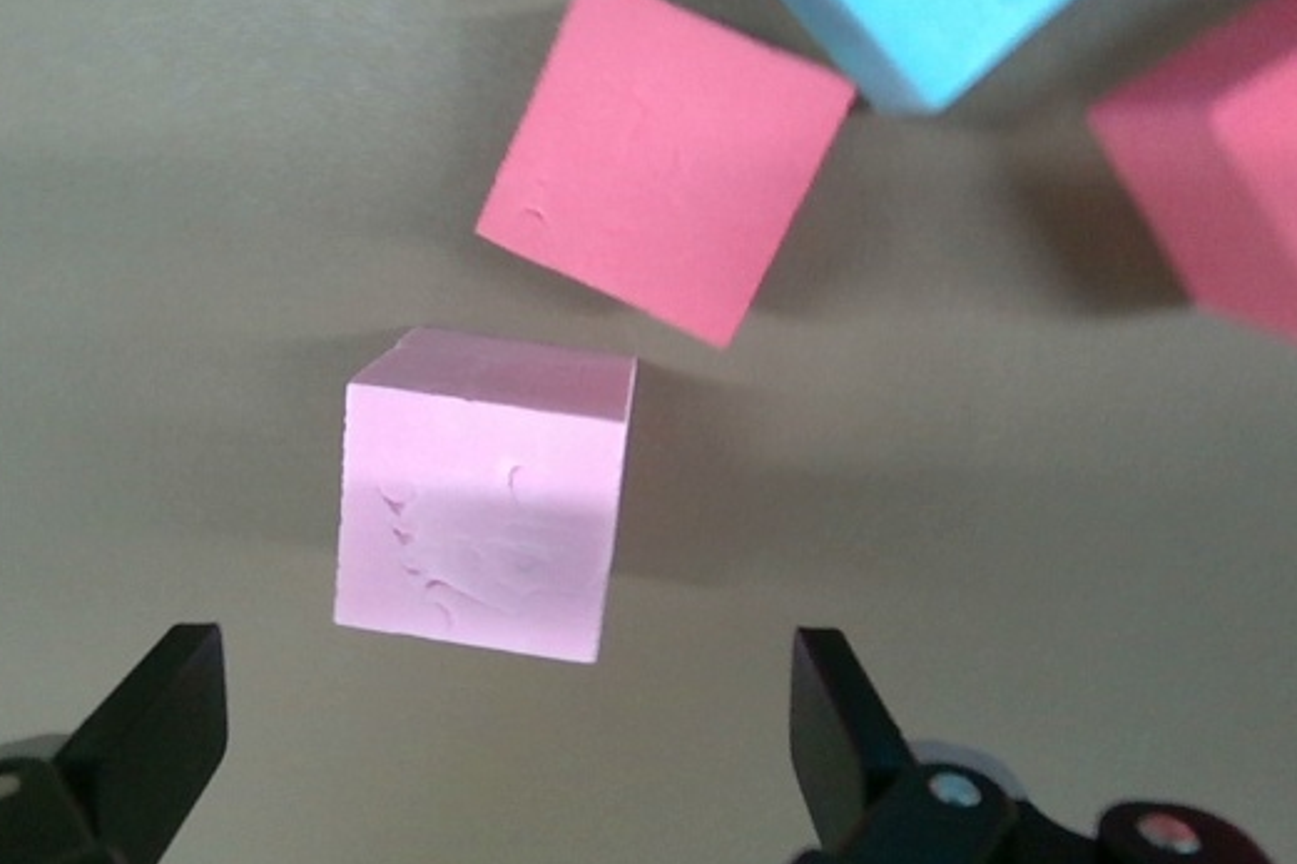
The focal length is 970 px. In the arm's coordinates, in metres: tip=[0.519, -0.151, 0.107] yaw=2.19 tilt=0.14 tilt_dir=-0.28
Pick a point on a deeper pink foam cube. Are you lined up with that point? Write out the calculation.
Deeper pink foam cube: pixel (1233, 143)
Spot straight below the gripper: (549, 548)
Gap right in the image ≈ 0.137 m
Gap up in the image ≈ 0.089 m
Image right, in the arm's axes = (cos(yaw), sin(yaw)) = (cos(2.19), sin(2.19)) = (-0.580, 0.814)
Image up, in the arm's axes = (-sin(yaw), cos(yaw)) = (-0.814, -0.580)
Move = gap right × image right + gap up × image up = 0.137 × (-0.580, 0.814) + 0.089 × (-0.814, -0.580) = (-0.152, 0.060) m
New position = tip + move = (0.519, -0.151) + (-0.152, 0.060) = (0.367, -0.091) m
Length of the move = √((-0.152)² + 0.060²) = 0.163 m
Lined up (within 0.02 m)? 0.163 ≥ 0.02, so no
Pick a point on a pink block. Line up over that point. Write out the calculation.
Pink block: pixel (673, 138)
Spot straight below the gripper: (549, 548)
Gap right in the image ≈ 0.028 m
Gap up in the image ≈ 0.092 m
Image right, in the arm's axes = (cos(yaw), sin(yaw)) = (cos(2.19), sin(2.19)) = (-0.580, 0.814)
Image up, in the arm's axes = (-sin(yaw), cos(yaw)) = (-0.814, -0.580)
Move = gap right × image right + gap up × image up = 0.028 × (-0.580, 0.814) + 0.092 × (-0.814, -0.580) = (-0.091, -0.031) m
New position = tip + move = (0.519, -0.151) + (-0.091, -0.031) = (0.428, -0.182) m
Length of the move = √((-0.091)² + (-0.031)²) = 0.096 m
Lined up already (within 0.02 m)? 0.096 ≥ 0.02, so no
